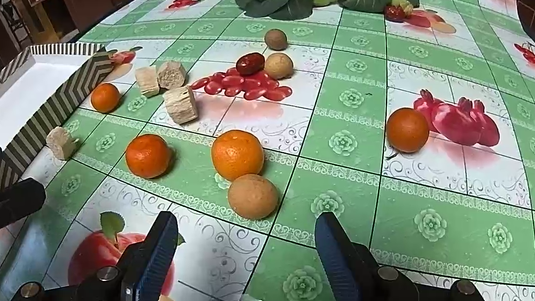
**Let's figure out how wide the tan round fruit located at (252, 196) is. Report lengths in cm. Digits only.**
2.7

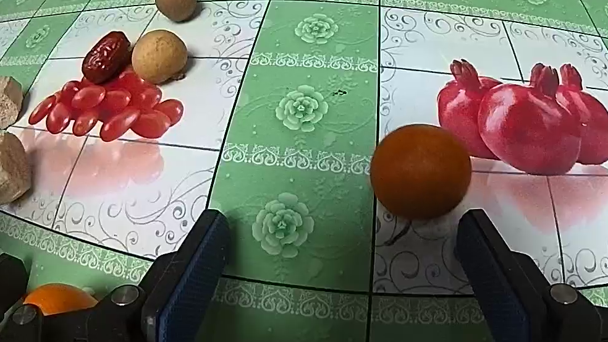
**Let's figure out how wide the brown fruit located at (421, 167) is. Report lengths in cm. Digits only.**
3.0

